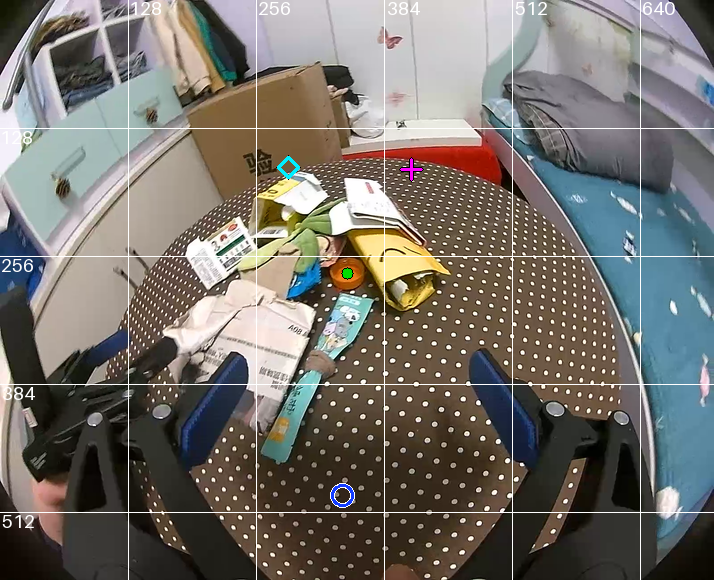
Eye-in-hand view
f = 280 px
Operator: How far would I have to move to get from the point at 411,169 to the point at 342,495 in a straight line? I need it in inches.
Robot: 15 inches.
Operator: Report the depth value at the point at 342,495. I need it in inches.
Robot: 5 inches.
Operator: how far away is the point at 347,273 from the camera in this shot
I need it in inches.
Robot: 10 inches.
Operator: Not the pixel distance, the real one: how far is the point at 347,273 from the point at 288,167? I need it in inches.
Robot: 30 inches.
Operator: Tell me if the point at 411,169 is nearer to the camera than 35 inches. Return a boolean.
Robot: True
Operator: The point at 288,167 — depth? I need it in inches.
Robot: 34 inches.
